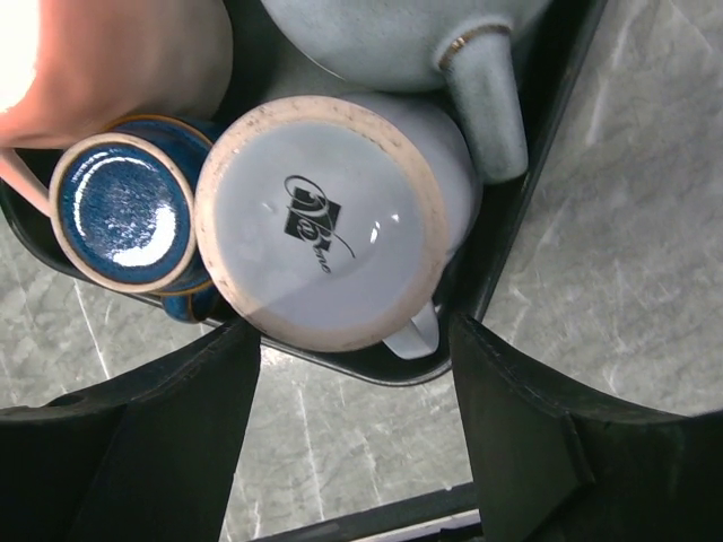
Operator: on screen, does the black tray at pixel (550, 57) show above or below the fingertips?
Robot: above
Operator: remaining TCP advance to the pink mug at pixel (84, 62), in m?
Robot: 0.045
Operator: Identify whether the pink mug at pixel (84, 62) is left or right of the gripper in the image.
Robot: left
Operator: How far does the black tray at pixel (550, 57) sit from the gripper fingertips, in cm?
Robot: 11.8
